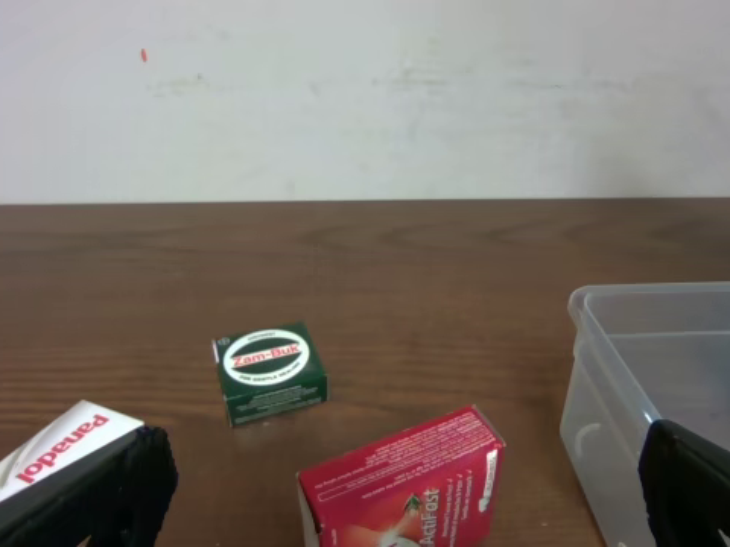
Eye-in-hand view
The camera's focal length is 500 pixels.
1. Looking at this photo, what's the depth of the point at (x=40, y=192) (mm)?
approximately 607 millimeters
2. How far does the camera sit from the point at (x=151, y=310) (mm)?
approximately 422 millimeters
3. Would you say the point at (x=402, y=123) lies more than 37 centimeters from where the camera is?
yep
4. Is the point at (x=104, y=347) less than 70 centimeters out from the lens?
yep
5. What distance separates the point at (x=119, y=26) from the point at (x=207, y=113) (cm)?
approximately 11 centimeters
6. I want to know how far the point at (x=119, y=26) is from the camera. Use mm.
approximately 520 millimeters
